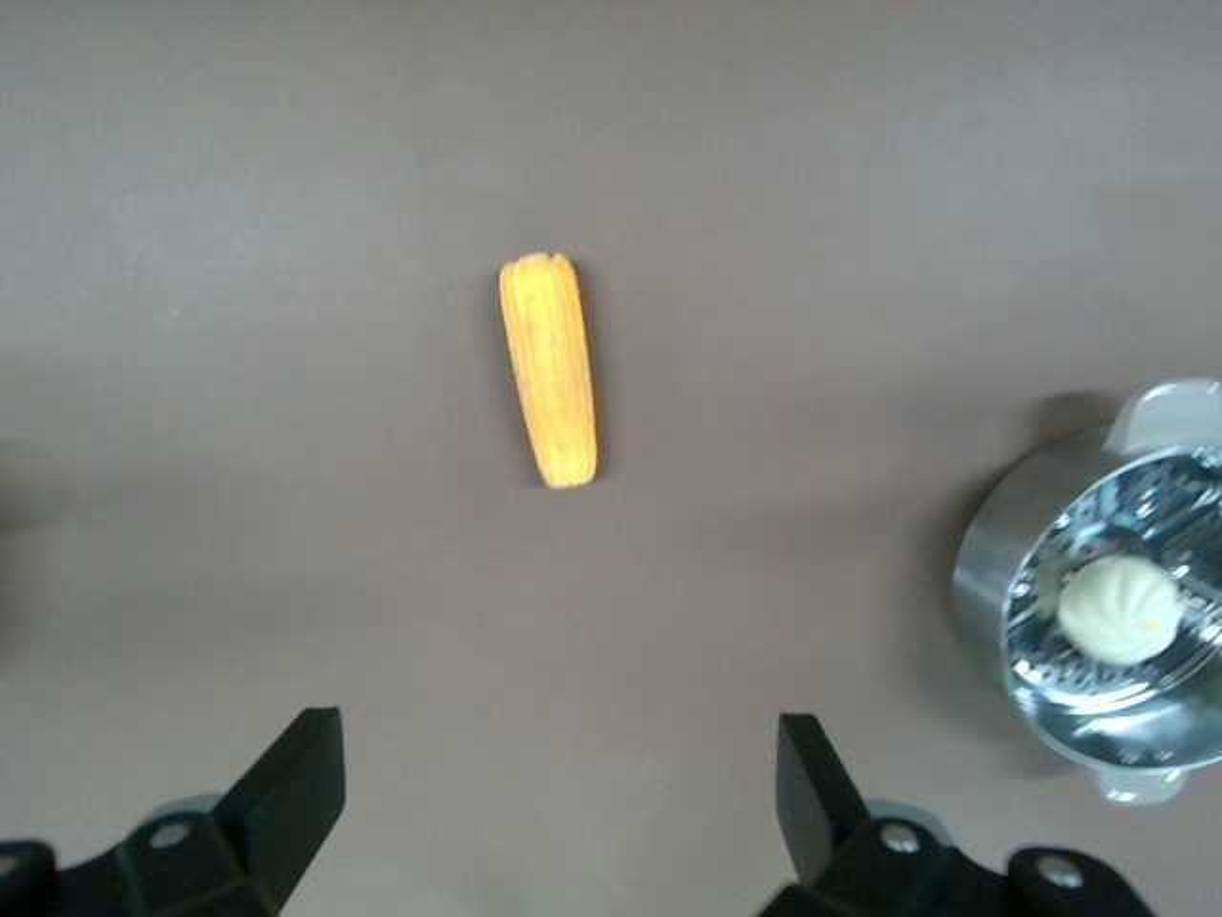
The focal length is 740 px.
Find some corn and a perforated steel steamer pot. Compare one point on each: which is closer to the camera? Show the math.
Corn: at (541, 300), depth ≈ 47.0 cm
Perforated steel steamer pot: at (1131, 488), depth ≈ 54.4 cm
Compare the depths: 47.0 < 54.4
Answer: corn
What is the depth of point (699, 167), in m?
0.49
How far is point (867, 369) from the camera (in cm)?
52.9
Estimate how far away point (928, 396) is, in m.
0.54
